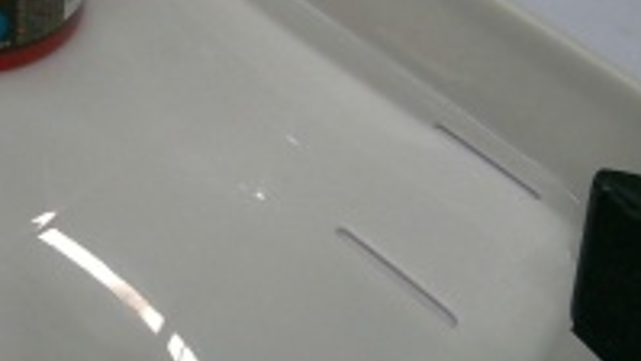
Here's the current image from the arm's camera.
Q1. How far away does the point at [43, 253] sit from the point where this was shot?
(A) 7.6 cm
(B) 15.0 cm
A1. B

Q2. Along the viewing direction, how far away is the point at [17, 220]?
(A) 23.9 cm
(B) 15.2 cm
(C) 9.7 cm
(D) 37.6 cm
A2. B

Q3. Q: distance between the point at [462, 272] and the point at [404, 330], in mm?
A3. 26 mm

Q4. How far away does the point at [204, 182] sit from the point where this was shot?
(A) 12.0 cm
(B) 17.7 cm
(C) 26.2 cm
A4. B

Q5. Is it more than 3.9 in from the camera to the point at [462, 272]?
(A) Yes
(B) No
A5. A

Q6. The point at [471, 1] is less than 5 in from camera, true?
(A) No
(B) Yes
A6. A

